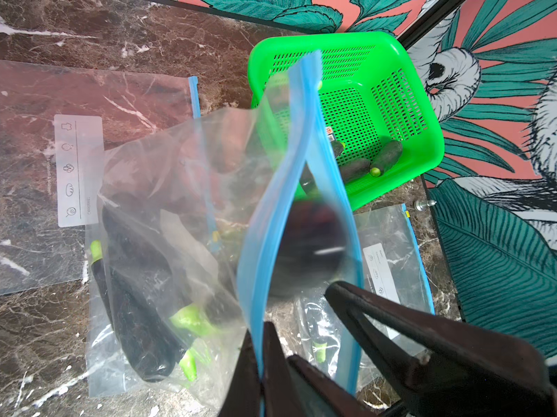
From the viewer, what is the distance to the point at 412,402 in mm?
116

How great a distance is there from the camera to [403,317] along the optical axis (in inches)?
3.76

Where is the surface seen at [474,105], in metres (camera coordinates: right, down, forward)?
(0.449, -0.224, 0.568)

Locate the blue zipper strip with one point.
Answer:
(301, 145)

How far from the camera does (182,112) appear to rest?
35.5cm

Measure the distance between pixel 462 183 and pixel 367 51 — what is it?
1.248 ft

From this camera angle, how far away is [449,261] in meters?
0.65

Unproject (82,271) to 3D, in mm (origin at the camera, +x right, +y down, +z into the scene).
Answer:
(-238, 71, 267)

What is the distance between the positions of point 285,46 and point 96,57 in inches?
10.90

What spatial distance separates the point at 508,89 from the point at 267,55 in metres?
0.53

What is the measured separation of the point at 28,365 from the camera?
23.4 cm

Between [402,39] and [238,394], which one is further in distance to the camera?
[402,39]

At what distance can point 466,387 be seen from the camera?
0.09m

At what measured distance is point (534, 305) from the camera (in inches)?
20.37

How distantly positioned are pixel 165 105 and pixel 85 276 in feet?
0.81

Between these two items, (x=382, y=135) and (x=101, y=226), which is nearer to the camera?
(x=101, y=226)

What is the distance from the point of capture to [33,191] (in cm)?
25.8
